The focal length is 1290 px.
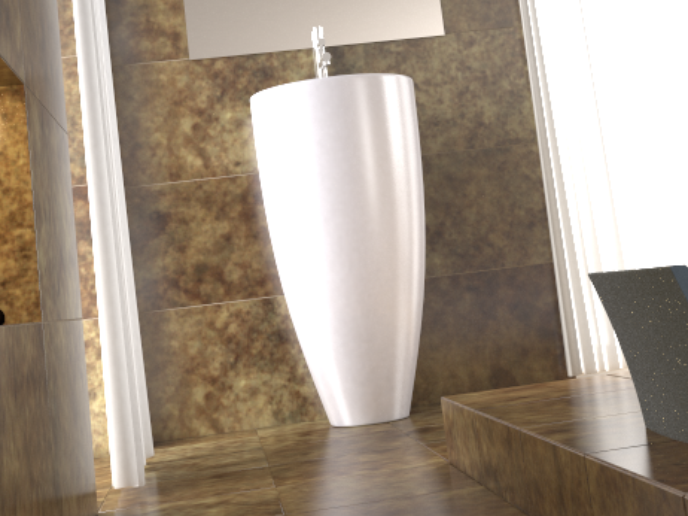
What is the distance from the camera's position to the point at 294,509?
88.9 inches

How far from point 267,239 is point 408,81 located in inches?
25.3

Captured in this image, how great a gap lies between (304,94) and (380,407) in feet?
2.74

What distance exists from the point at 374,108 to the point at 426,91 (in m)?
0.49

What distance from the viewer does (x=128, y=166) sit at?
3.73 metres

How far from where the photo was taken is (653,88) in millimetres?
3859

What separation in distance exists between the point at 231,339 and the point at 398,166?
0.74 m

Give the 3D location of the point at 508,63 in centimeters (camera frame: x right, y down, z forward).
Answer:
(50, -59, 385)

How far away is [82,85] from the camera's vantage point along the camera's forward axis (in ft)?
8.76

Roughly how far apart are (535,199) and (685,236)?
470 millimetres

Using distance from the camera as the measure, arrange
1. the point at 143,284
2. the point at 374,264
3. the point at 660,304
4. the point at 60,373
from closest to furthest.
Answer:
the point at 660,304 → the point at 60,373 → the point at 374,264 → the point at 143,284

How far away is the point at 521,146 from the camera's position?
385 cm

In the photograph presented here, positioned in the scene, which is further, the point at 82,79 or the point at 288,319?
the point at 288,319

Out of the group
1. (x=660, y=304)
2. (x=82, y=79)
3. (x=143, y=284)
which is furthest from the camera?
(x=143, y=284)

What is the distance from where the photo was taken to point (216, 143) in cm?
376

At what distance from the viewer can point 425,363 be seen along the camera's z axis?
3.80 m

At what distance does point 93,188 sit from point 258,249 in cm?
114

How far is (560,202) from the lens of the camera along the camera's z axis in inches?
149

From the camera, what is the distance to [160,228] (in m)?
3.73

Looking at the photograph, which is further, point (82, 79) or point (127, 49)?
point (127, 49)

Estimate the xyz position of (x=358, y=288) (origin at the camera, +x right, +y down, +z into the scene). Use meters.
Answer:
(0.04, 0.07, 3.37)

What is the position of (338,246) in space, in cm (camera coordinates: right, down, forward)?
(-1, -3, 336)

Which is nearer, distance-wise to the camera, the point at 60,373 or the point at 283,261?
the point at 60,373
